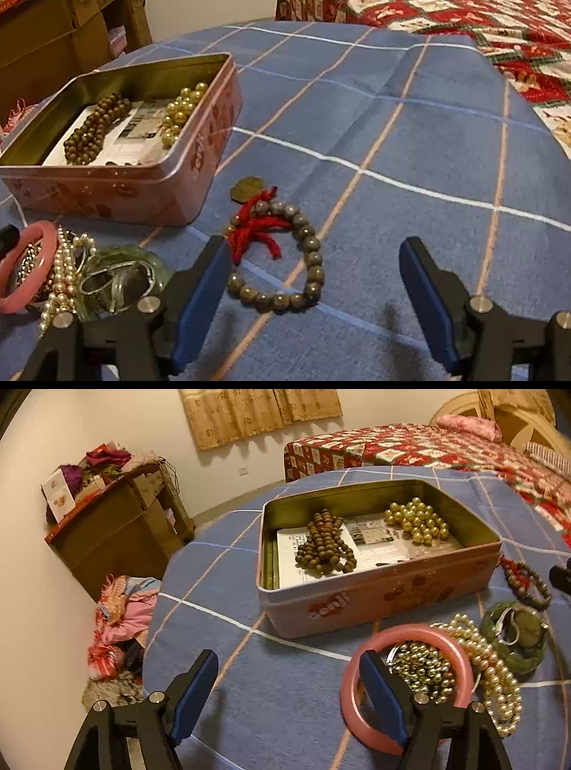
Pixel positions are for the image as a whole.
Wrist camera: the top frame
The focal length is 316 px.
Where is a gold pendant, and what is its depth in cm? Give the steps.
Location: (245, 188)
Edges: (230, 198), (261, 179)
Apparent size = sqrt((261 - 230)^2 + (198 - 179)^2) = 36 px
True size: about 2.4 cm
Distance from the camera = focal length * true size / apparent size = 316 * 2.4 / 36 = 21.1 cm
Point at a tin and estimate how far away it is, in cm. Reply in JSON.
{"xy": [141, 191], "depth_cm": 15.9}
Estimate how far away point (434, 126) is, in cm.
22.6
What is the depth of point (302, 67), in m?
0.324
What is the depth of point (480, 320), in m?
0.065
